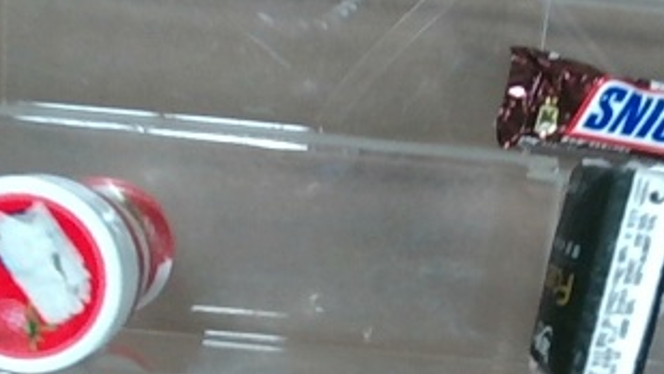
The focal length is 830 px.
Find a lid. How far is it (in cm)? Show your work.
Pixel: (29, 263)
Edges: (31, 175), (31, 372)
Size in pixels = 372 - 175 = 197 px
True size: about 5.4 cm
Distance = focal length * true size / size in pixels = 830 * 5.4 / 197 = 22.8 cm
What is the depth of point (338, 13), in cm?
37.9
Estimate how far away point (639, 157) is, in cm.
35.3
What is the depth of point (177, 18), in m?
0.377
